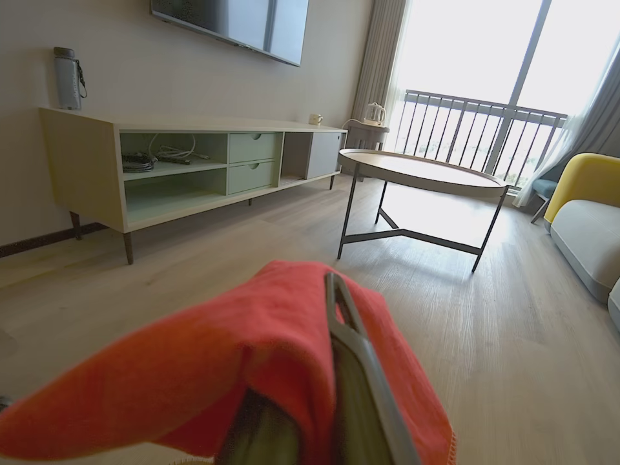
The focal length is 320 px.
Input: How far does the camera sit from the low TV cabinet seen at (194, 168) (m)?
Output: Approx. 1.33 metres
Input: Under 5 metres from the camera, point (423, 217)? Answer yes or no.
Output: Yes
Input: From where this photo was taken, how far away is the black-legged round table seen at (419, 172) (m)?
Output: Approx. 1.32 metres
